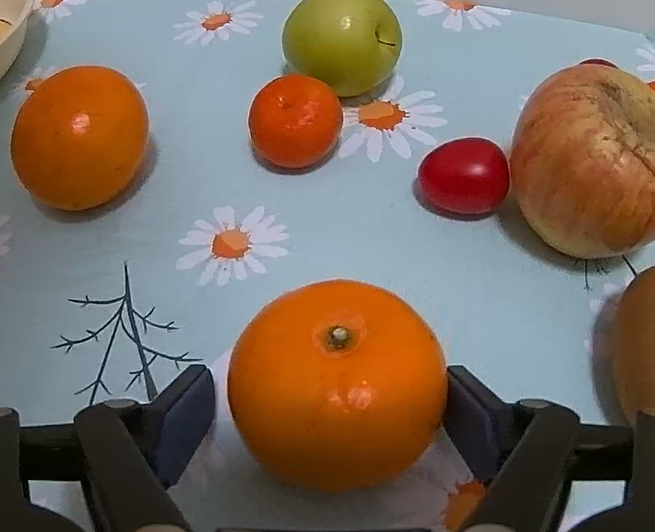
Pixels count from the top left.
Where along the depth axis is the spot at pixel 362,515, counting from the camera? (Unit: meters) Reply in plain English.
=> The spot at pixel 362,515 lies at roughly 0.148 m from the camera.
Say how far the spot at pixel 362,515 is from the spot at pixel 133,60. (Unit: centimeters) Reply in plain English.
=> Measured in 3D, the distance from the spot at pixel 362,515 to the spot at pixel 133,60 is 26.5 cm.
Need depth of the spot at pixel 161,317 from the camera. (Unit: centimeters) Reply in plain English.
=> Seen from the camera, the spot at pixel 161,317 lies at a depth of 18.8 cm.
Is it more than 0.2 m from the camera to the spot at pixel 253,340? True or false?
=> false
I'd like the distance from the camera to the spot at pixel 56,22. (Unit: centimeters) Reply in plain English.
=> In this image, the depth of the spot at pixel 56,22 is roughly 32.8 cm.
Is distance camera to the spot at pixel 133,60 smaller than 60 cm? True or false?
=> true
